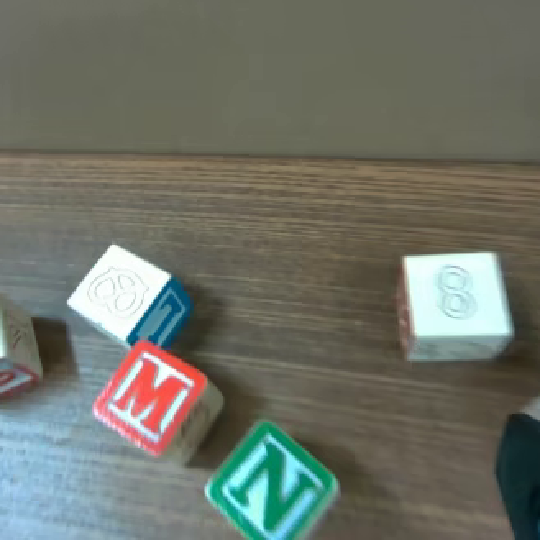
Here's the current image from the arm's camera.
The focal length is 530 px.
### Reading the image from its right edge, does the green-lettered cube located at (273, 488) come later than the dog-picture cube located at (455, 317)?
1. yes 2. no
1

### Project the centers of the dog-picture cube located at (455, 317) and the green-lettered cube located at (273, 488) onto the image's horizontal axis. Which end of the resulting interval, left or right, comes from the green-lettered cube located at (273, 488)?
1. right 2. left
2

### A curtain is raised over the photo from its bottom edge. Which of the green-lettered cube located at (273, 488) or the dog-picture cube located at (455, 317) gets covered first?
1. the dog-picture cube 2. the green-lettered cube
2

